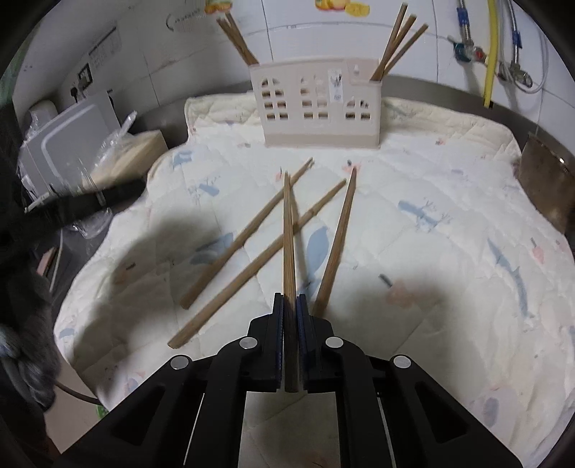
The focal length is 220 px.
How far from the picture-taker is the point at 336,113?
0.273 metres

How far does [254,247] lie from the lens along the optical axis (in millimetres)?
198

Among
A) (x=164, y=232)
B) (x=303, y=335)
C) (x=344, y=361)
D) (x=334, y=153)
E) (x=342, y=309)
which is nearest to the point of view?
(x=344, y=361)

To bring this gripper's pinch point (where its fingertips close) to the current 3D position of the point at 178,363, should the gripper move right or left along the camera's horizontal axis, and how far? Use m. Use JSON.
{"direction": "left", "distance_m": 0.037}

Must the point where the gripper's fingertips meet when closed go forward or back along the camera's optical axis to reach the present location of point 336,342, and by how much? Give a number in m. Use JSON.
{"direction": "back", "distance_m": 0.056}

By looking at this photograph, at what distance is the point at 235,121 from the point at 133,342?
429 millimetres

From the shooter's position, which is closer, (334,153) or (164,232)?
(164,232)

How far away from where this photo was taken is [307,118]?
29.1 cm

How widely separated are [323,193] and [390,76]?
0.300 m

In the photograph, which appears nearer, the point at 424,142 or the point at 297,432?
the point at 297,432

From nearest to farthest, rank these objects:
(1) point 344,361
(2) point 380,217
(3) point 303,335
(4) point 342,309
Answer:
(1) point 344,361, (3) point 303,335, (4) point 342,309, (2) point 380,217

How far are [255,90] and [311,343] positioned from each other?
34.4 centimetres

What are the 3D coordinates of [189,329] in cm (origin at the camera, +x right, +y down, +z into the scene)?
(-7.4, 6.4, 14.8)

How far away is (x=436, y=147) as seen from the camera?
0.294 metres

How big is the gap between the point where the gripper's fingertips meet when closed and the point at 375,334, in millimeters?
61

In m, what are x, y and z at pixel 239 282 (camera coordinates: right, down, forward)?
(-0.038, 0.030, 0.173)

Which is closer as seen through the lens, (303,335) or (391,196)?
(303,335)

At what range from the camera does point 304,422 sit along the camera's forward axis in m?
0.098

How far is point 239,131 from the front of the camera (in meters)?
0.399

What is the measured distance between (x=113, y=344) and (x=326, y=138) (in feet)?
1.228

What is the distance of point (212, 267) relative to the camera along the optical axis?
187 mm

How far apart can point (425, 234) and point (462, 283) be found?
60 mm

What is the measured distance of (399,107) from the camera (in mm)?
316

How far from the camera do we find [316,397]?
108 millimetres

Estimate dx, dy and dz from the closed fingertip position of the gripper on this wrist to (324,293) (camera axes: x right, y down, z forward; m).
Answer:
(0.026, -0.002, 0.024)

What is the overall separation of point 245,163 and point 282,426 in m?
0.321

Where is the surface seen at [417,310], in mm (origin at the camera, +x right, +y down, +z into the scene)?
(93, 47, 132)
